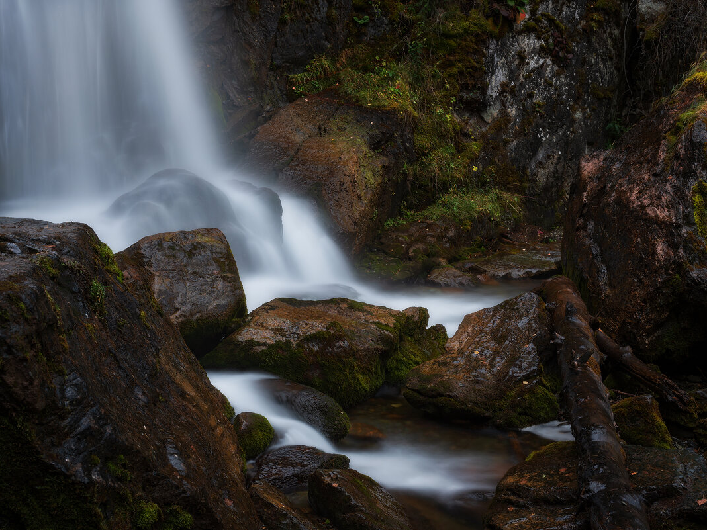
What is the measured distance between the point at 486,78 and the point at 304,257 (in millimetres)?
5855

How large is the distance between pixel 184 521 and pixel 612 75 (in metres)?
13.1

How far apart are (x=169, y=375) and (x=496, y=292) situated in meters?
6.18

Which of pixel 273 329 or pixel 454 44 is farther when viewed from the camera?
pixel 454 44

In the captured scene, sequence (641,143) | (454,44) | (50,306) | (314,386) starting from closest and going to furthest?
(50,306), (314,386), (641,143), (454,44)

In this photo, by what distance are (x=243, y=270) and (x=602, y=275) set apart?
4.28 meters

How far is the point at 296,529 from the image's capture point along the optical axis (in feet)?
8.36

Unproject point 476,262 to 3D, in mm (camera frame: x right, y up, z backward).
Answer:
(2107, 46, -9207)

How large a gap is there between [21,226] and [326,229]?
6.23 m

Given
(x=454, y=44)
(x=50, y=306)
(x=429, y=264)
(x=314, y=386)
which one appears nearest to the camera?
(x=50, y=306)

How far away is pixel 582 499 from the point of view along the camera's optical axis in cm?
259

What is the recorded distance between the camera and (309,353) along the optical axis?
181 inches

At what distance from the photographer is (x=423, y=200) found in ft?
33.1

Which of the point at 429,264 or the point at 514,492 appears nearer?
the point at 514,492

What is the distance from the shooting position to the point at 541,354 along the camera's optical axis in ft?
15.2

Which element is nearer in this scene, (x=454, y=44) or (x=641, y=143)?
(x=641, y=143)

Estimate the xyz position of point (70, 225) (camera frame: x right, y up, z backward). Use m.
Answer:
(-1.27, 0.18, -2.41)

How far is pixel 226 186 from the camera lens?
8527mm

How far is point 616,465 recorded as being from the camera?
106 inches

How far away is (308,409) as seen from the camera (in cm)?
413

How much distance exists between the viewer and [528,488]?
3.01 metres

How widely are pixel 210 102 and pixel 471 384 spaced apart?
8657 millimetres

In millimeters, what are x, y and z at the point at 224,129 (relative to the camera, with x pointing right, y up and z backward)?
(-2560, 2685, -10622)
